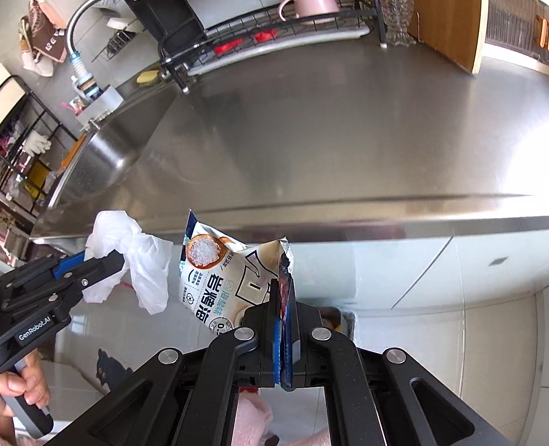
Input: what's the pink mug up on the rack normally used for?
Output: drinking hot drinks
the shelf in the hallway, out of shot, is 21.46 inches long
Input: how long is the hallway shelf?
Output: the hallway shelf is 21.46 inches long.
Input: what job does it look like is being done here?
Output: it looks like someone is using grippers to clear away a used wrapper and a crumpled white piece of rubbish in a kitchen.
Input: depth from camera for the bag @ 138,257
Output: Its depth is about 156mm.
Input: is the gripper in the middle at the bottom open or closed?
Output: closed
